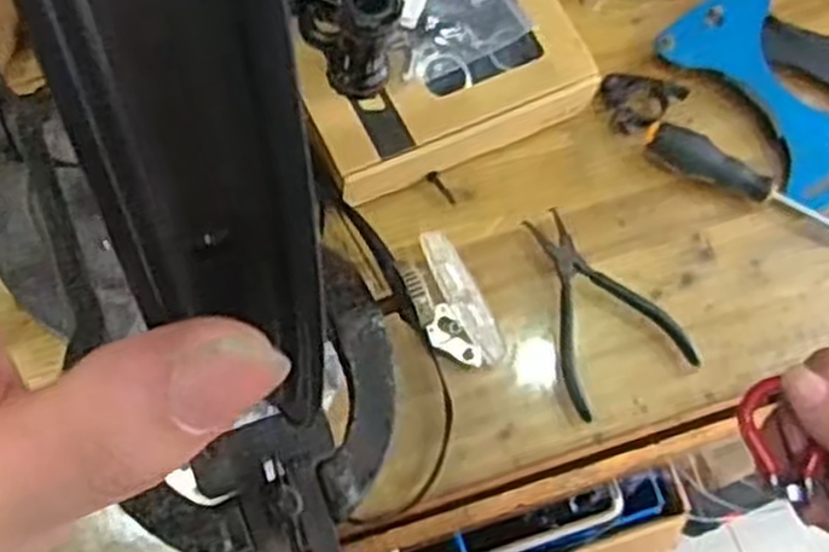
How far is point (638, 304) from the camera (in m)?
0.717
